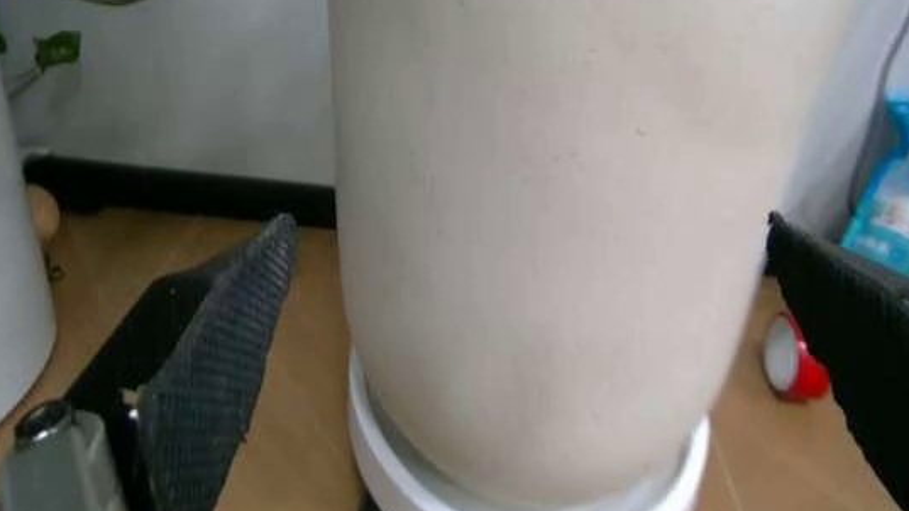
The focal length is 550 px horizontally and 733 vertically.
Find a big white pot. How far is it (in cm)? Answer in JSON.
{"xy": [588, 154], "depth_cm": 30.6}
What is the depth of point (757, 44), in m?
0.295
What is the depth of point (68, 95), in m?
0.885
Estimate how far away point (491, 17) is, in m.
0.293
